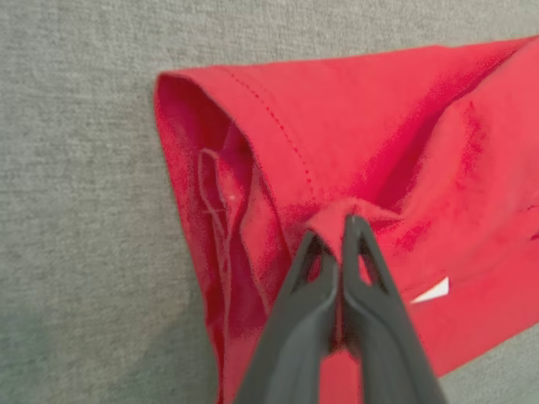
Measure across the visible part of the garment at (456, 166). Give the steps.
True size ≈ 13.9 cm
Opposite edges: (438, 47), (486, 350)
Size in the image = √((486 - 438)² + (350 - 47)²) = 307 px
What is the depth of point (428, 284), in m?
0.14
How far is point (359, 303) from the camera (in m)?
0.08
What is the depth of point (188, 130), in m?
0.13
